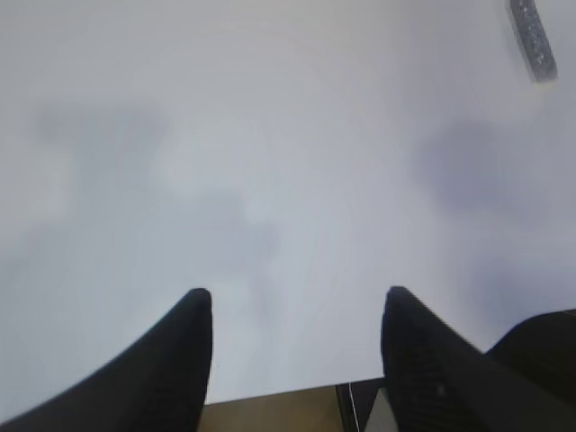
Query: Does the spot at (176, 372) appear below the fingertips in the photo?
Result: yes
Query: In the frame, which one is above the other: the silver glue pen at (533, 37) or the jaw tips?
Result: the silver glue pen at (533, 37)
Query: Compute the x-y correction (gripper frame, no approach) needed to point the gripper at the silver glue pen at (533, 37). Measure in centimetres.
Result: 17.1 cm to the right; 6.8 cm up
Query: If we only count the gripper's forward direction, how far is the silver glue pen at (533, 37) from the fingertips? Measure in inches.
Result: 9.5 in
